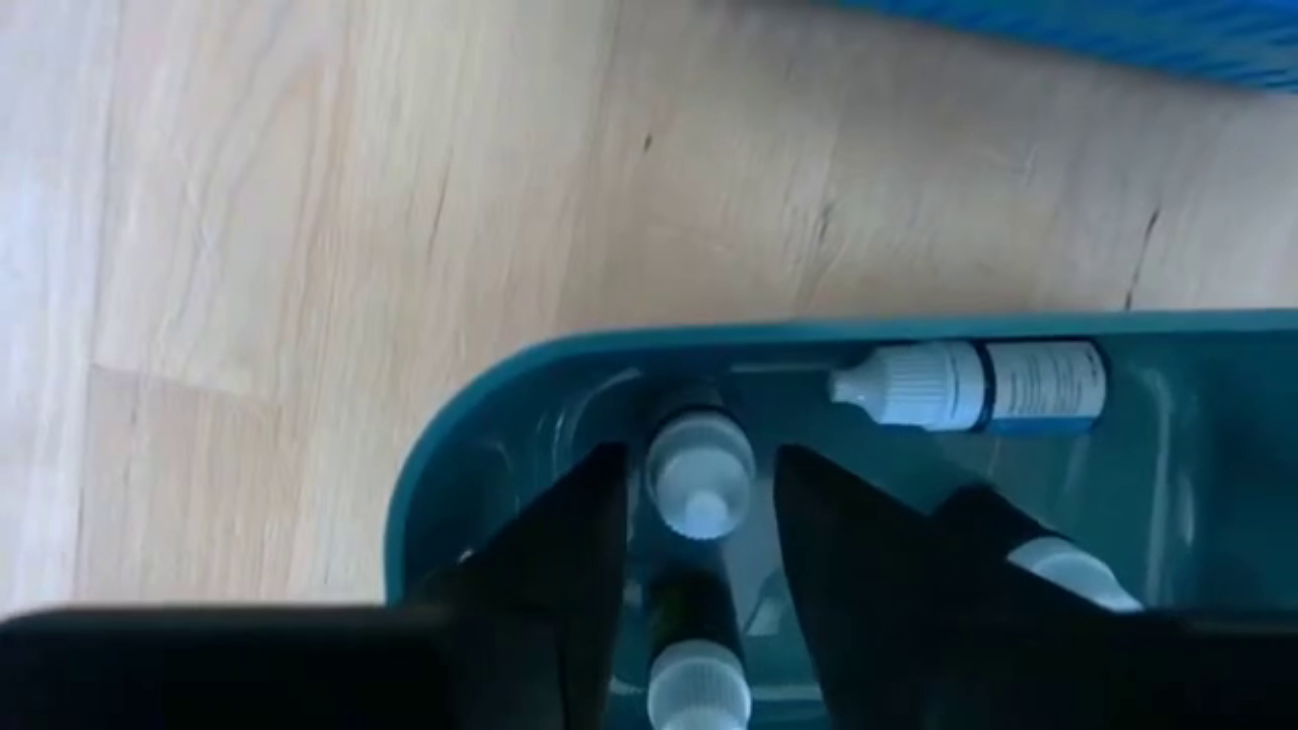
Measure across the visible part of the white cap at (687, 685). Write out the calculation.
True span: about 1.6 cm
Endpoints: (650, 685), (747, 685)
Apparent span = 747 - 650 = 97 px
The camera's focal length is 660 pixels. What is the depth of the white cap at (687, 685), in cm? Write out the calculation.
Depth = focal length * true span / apparent span = 660 * 1.6 / 97 = 10.9 cm
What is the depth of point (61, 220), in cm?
13.3
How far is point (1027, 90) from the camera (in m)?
0.127
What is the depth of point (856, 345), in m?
0.127
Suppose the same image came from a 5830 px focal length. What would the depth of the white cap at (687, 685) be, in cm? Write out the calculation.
Depth = focal length * true span / apparent span = 5830 * 1.6 / 97 = 96.2 cm
